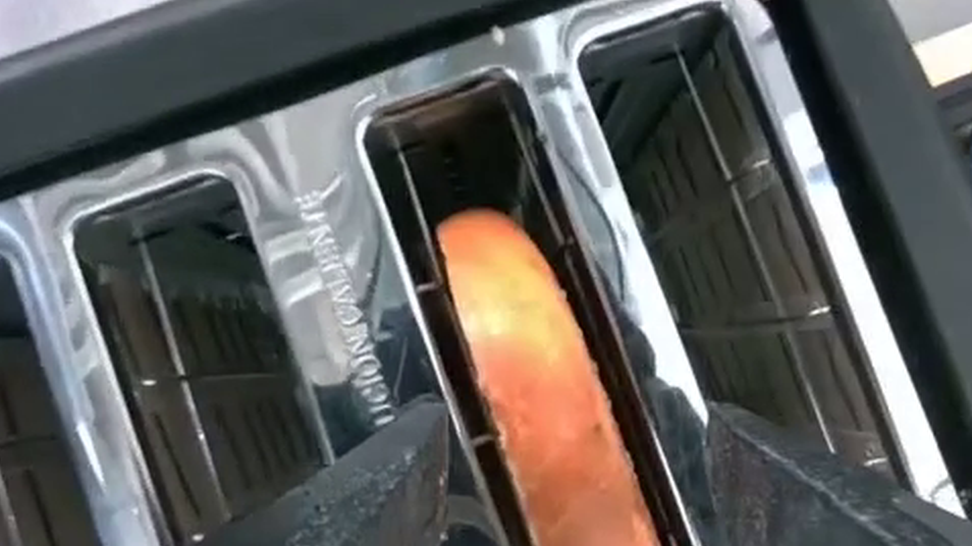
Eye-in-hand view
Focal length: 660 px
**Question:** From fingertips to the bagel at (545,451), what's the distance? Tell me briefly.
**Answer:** The bagel at (545,451) lies roughly 10 millimeters from the fingertips.

